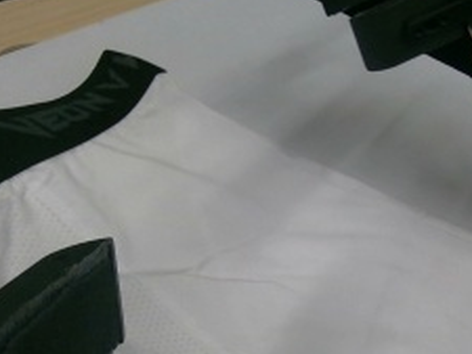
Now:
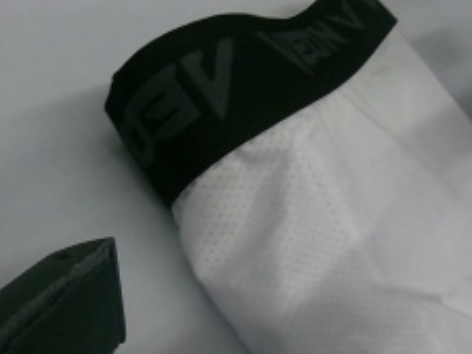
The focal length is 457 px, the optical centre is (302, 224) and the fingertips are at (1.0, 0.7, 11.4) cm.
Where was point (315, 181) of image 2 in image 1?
[50, 212]
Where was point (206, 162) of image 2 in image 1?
out of view
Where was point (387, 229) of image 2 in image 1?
[137, 230]
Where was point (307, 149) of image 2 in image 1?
[40, 192]
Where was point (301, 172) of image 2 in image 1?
[34, 209]
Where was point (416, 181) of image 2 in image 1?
[179, 188]
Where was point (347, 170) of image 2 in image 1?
[89, 197]
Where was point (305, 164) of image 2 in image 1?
[38, 203]
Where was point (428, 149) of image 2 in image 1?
[198, 161]
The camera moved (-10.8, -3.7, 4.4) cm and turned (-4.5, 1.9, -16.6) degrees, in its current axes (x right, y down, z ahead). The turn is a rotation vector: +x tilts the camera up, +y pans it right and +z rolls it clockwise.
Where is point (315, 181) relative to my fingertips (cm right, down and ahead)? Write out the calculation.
Same point in image 1: (50, 212)
Lens distortion: small
Corrected for the turn = (50, 212) rotated by (4.5, -1.9, 16.6) degrees = (47, 100)
Parallax in x = 47 - 315 = -268 px
Pixels from centre = 47 - 302 = -255 px
Depth = (focal length · move right - pixels from centre · move ahead) / parallax = (457 · (-10.8) - (-255) · 4.4) / (-268) = (-4935.6 - (-1122)) / (-268) = -3813.6 / (-268) = 14.2 cm
Right of the camera = (x - centre x) · depth / focal length = (315 - 302) · 14.2 / 457 = 0.4 cm
Down from the camera = (y - centre y) · depth / focal length = (181 - 224) · 14.2 / 457 = -1.3 cm
From the fingertips = (right, down, depth) - fingertips = (0.4, -1.3, 14.2) - (1.0, 0.7, 11.4) = (-0.6, -2.0, 2.8) cm
Between the fingers? no
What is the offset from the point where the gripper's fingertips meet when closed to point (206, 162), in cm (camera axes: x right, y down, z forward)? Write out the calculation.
Same point in image 1: out of view, so can't triangulate
Depth by eye ≈ 12.3 cm
Right of the camera = (x - centre x) · depth / focal length = (206 - 302) · 12.3 / 457 = -2.6 cm
Down from the camera = (y - centre y) · depth / focal length = (162 - 224) · 12.3 / 457 = -1.7 cm
From the fingertips = (right, down, depth) - fingertips = (-2.6, -1.7, 12.3) - (1.0, 0.7, 11.4) = (-3.6, -2.4, 0.9) cm
Between the fingers? no
